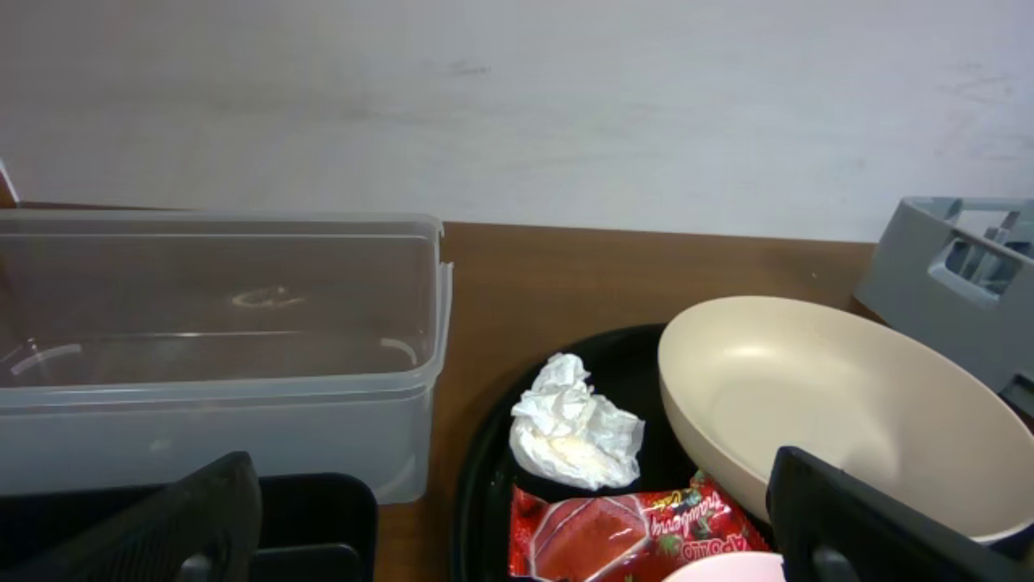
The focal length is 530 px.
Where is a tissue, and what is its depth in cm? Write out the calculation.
Pixel: (575, 437)
Edge pixels: (538, 474), (610, 402)
Apparent size = √((610 - 538)² + (474 - 402)²) = 102 px
True size ≈ 6.1 cm
Depth = focal length · true size / apparent size = 530 · 6.1 / 102 = 31.7 cm
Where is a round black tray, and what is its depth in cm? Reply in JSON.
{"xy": [616, 353], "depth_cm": 40.9}
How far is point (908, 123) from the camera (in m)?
0.59
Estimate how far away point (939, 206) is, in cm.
50.2
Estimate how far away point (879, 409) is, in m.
0.36
